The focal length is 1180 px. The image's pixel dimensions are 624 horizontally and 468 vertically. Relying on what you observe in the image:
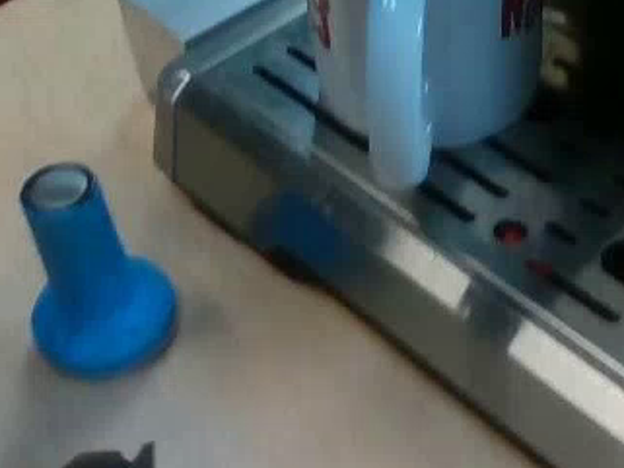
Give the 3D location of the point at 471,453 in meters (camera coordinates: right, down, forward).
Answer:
(0.052, 0.072, 0.384)

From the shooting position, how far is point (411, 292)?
377 mm

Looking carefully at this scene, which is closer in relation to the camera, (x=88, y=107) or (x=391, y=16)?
(x=391, y=16)

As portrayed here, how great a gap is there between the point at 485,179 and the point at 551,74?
59 mm

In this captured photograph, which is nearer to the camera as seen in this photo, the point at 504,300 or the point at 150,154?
the point at 504,300

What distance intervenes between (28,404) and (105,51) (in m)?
0.200

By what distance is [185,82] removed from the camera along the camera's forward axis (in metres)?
0.448

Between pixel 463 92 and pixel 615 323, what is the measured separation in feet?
0.312

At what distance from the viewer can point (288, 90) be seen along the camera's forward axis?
1.432 ft

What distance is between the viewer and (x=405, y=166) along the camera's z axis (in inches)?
13.87

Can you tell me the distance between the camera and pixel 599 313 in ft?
1.150

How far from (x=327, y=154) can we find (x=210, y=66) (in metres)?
0.069

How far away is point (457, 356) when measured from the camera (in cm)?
37.0

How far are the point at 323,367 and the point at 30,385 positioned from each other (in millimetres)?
103

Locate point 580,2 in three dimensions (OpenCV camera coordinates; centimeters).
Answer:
(9.8, -8.5, 43.1)

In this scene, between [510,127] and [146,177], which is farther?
[146,177]

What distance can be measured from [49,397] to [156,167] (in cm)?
11.7

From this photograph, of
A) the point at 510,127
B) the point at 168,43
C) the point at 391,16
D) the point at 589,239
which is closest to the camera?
the point at 391,16

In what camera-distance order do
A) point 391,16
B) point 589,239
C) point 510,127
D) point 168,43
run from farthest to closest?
point 168,43 → point 510,127 → point 589,239 → point 391,16

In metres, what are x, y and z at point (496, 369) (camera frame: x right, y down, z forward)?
(0.056, 0.041, 0.356)

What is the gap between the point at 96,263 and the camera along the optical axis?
0.406 m

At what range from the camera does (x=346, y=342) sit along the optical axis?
42.3 cm

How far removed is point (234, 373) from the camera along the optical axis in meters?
0.420
